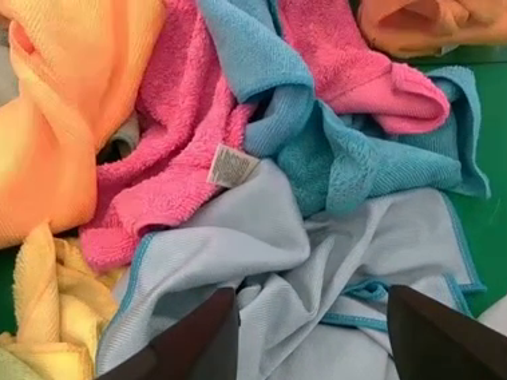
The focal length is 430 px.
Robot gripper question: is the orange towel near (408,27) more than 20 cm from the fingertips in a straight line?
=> yes
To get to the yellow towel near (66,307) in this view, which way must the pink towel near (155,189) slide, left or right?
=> left
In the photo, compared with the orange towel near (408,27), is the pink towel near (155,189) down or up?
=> down
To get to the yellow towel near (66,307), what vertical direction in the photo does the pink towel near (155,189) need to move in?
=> down
